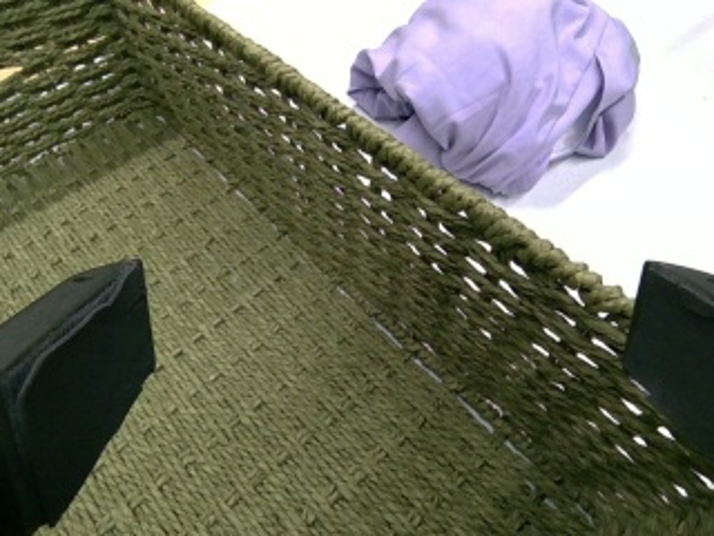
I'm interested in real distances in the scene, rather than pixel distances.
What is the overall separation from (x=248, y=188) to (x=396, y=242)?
0.14 m

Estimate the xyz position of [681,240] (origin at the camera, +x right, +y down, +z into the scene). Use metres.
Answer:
(0.181, -0.016, 0.270)

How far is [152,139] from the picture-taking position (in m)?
0.33

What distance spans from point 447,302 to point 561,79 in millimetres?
167

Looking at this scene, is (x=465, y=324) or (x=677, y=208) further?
(x=677, y=208)

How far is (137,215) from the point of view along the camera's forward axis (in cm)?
29.0

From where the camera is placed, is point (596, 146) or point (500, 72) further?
point (596, 146)

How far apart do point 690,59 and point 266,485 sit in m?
0.41

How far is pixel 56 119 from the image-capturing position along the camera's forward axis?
1.014ft

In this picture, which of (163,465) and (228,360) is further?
(228,360)

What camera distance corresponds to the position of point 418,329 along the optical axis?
22.0cm

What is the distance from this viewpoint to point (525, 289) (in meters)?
0.14

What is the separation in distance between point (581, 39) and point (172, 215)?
0.26 metres

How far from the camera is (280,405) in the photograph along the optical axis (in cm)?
22.0

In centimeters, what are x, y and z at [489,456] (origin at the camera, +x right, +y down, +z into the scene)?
(5.6, 8.0, 20.5)

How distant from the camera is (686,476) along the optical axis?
0.13 metres

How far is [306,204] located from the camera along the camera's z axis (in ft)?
0.75

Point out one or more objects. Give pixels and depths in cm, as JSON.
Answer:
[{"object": "basket floor", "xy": [213, 425], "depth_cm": 21.6}]
